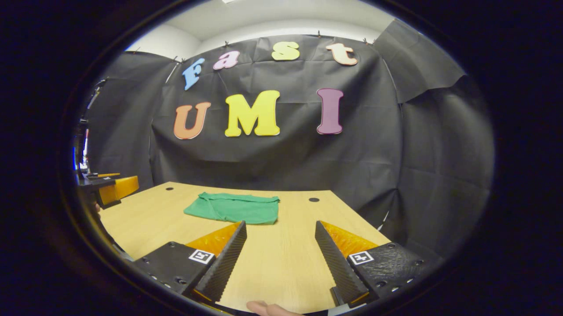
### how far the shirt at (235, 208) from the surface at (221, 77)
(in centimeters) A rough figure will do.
96 centimeters

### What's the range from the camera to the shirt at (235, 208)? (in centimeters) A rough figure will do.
52 centimeters

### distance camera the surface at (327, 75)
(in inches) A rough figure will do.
27 inches

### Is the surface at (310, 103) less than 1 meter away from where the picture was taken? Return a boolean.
true

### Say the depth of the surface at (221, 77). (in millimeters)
756 millimeters

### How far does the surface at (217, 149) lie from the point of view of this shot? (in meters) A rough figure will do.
0.80 meters

